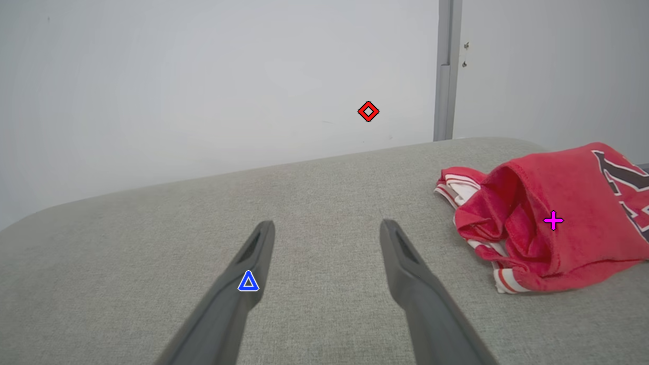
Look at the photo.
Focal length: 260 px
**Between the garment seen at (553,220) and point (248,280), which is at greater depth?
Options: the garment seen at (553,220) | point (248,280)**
the garment seen at (553,220)

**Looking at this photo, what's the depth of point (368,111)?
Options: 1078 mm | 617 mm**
617 mm

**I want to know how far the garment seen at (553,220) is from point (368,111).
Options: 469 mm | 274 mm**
469 mm

